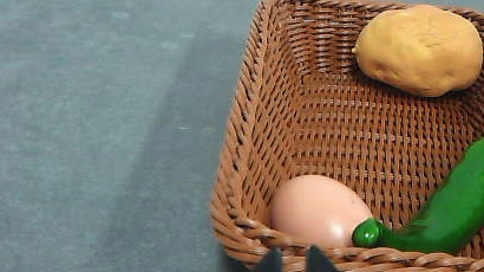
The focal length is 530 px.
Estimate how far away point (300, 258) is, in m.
0.199
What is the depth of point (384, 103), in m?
0.407
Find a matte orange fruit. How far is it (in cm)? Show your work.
Pixel: (420, 50)
Edge pixels: (365, 27), (479, 72)
Size in pixels = sqrt((479 - 365)^2 + (72 - 27)^2) = 123 px
Physical size: about 9.1 cm
Distance = focal length * physical size / size in pixels = 530 * 9.1 / 123 = 39.2 cm
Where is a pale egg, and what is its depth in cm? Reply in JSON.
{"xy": [319, 209], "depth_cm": 24.4}
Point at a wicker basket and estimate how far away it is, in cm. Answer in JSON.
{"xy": [261, 85], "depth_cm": 31.0}
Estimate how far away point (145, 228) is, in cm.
28.8
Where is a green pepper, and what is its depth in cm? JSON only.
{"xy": [458, 200], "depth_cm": 27.7}
